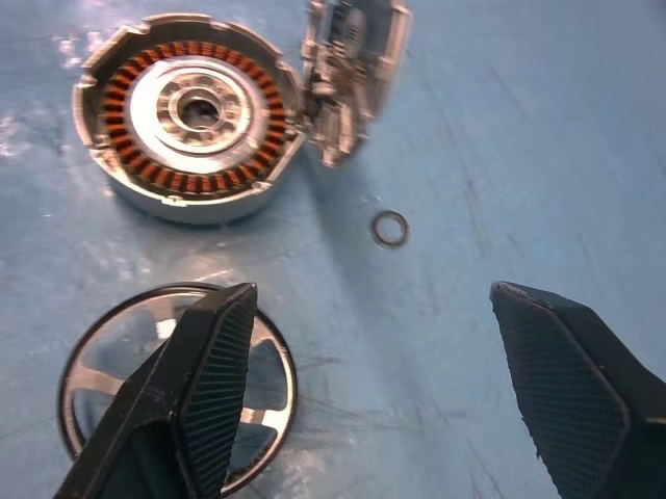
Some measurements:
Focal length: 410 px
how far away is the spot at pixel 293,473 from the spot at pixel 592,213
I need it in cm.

My estimate is 23.8 centimeters.

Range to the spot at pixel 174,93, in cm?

Roughly 17.6 centimeters from the viewpoint.

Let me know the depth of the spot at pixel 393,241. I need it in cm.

I'd say 22.3 centimeters.

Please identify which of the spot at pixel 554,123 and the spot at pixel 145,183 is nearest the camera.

The nearer one is the spot at pixel 145,183.

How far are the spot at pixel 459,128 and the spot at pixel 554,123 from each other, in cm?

7.6 centimeters or so.

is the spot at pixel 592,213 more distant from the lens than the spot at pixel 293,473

yes

